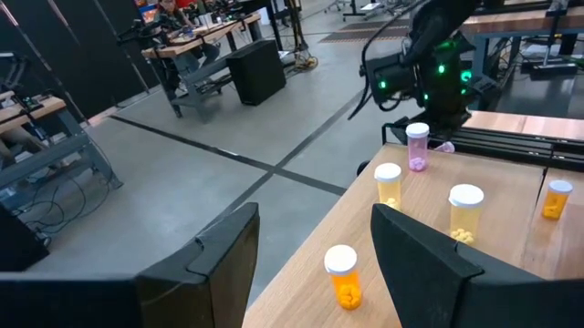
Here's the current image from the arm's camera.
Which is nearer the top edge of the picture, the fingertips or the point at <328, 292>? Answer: The fingertips are nearer the top of the picture than the point at <328, 292>.
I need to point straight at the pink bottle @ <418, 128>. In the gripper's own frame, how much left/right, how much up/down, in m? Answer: Move the gripper 0.143 m right and 0.025 m down.
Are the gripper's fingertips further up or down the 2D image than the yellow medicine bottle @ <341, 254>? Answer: The gripper's fingertips are further up in the 2D image.
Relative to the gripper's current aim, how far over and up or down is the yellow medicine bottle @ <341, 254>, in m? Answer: Adjust 0.029 m right and 0.095 m down.
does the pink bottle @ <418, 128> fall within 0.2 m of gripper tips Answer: No.
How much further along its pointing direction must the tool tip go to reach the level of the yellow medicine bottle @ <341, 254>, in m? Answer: Looks like 0.106 m.
